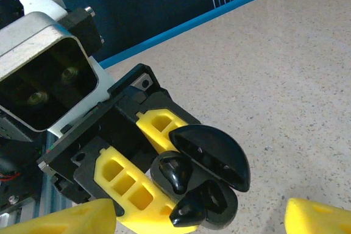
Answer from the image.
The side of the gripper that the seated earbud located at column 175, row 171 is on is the left.
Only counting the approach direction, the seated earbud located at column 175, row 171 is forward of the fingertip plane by 2.5 centimetres.
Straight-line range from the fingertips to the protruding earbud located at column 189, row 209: 0.8 centimetres.
